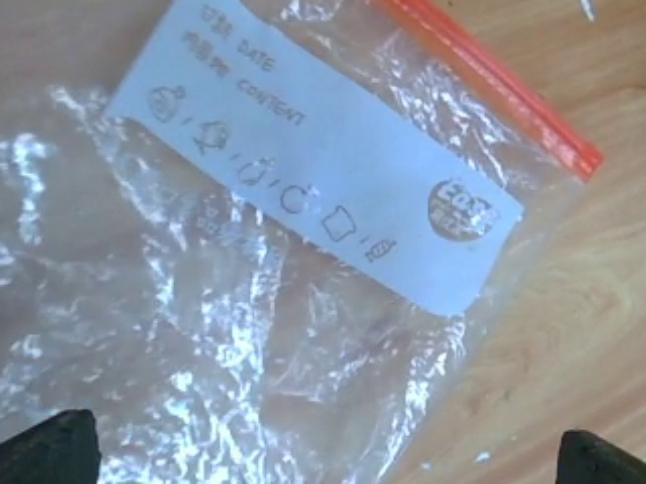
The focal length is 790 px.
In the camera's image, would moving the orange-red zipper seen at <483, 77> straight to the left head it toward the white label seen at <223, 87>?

Yes.

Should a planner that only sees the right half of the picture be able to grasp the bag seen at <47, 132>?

No.

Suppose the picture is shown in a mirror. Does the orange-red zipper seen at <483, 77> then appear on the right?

No.

